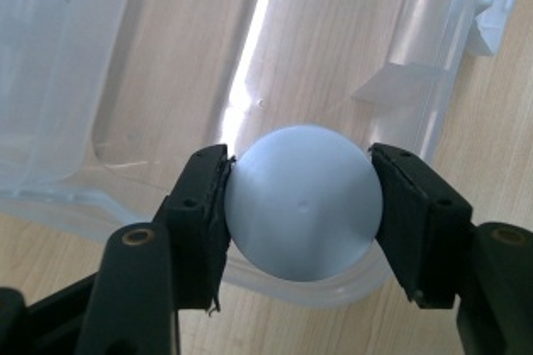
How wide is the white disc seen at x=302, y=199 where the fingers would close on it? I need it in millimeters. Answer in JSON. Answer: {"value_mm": 37}
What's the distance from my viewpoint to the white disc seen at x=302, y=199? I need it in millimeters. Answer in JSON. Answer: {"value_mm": 84}
